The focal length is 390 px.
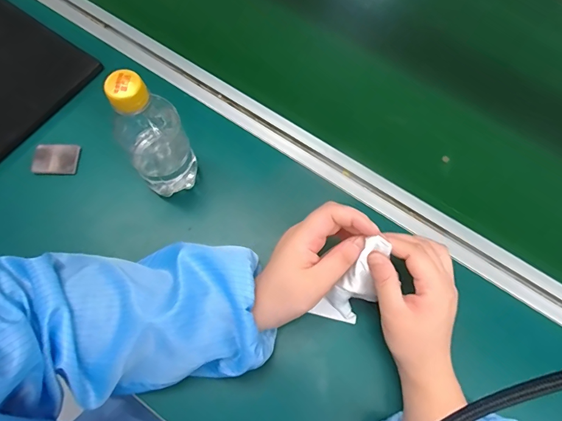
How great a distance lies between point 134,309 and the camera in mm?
318

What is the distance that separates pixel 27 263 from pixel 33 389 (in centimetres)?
10.1

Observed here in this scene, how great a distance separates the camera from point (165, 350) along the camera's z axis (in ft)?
1.054

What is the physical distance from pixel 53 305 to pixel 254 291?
0.525 feet

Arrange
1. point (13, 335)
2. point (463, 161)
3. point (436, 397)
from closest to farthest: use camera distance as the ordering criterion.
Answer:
point (13, 335), point (436, 397), point (463, 161)

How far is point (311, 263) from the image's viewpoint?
1.079 ft

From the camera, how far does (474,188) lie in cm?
49.6

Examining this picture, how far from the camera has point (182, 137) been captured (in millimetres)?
385

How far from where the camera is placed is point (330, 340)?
39.0 centimetres

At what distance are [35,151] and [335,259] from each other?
37.3 cm

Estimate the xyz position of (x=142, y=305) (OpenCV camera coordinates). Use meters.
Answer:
(-0.116, 0.080, 0.323)

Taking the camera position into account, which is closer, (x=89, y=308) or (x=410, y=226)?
(x=89, y=308)

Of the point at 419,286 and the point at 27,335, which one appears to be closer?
the point at 27,335

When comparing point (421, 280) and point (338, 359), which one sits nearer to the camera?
point (421, 280)

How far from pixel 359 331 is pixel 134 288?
0.721 ft

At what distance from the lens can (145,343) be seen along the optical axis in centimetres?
31.7

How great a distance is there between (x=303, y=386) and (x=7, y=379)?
24.4 centimetres

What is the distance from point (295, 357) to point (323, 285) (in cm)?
9.8

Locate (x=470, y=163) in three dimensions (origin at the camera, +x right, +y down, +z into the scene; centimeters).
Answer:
(24.2, -6.0, 49.5)

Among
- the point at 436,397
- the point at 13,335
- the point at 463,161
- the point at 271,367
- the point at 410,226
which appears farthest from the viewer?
the point at 463,161

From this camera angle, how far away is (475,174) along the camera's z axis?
19.50 inches

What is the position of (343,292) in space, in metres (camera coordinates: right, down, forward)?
(0.060, 0.080, 0.377)

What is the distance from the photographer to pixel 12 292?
30.5 centimetres
